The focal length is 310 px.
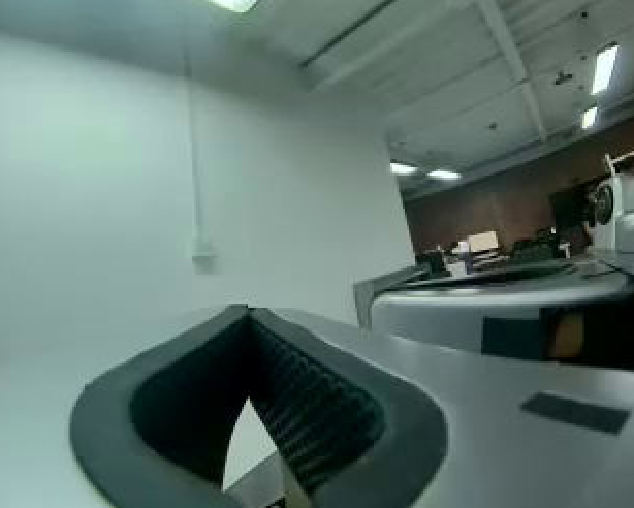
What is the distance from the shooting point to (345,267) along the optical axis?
78.08 inches

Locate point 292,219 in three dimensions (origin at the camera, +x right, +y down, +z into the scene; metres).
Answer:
(-0.130, -0.180, 1.694)

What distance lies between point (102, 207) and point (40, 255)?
277 mm

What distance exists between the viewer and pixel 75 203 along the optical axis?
875 millimetres

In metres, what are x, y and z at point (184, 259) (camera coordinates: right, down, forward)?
(-0.520, 0.039, 1.194)

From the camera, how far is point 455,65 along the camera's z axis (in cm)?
237.2

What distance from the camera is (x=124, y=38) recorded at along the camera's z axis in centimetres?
101.1

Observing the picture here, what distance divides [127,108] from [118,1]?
656 millimetres

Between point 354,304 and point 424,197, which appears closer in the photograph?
point 354,304

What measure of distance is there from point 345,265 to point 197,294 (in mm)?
1008

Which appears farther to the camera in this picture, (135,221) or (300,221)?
(300,221)

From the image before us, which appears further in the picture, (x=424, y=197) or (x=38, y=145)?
(x=424, y=197)

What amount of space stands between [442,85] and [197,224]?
270.1 centimetres

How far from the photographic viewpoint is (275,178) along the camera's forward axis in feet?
5.391

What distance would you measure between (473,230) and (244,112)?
499.6cm

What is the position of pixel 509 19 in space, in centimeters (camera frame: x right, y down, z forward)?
(157.7, -161.0, 182.8)

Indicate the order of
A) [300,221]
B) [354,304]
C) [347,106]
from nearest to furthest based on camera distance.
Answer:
[300,221]
[354,304]
[347,106]

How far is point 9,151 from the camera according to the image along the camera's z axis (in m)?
0.688

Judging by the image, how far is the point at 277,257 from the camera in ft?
5.174

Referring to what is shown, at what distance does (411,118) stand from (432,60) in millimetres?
1099

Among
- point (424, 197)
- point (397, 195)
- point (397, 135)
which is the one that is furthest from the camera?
point (424, 197)

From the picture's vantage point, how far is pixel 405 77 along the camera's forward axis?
246.4 centimetres

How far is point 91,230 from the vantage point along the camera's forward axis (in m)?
0.919
